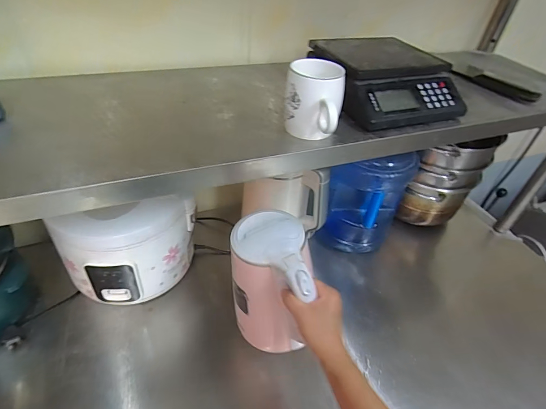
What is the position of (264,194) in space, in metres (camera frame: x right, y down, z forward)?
(-0.020, -0.023, 0.800)

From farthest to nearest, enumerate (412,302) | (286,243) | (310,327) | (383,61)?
(412,302)
(383,61)
(286,243)
(310,327)

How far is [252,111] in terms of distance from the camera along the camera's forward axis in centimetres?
56.0

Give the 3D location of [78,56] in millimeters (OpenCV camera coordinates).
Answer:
(-359, -274, 620)

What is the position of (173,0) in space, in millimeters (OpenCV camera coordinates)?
(-191, -391, 645)

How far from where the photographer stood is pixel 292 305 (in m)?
0.472

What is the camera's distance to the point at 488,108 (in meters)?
0.669

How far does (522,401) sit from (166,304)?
72.7cm

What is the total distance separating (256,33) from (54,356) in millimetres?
771

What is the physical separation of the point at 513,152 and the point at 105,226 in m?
1.594

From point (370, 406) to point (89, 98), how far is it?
585 mm

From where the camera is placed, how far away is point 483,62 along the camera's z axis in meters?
0.885

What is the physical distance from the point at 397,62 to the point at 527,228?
0.967 metres

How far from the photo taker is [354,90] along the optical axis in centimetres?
54.1

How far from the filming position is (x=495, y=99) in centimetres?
68.7

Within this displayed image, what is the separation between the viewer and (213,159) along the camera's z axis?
452 mm

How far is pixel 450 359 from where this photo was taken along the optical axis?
2.205 feet

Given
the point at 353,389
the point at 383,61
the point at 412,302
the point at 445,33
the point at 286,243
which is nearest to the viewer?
the point at 353,389

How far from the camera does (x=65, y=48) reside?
0.607 metres

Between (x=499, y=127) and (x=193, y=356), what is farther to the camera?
(x=193, y=356)

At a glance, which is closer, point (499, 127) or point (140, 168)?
point (140, 168)

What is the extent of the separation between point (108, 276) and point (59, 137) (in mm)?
267
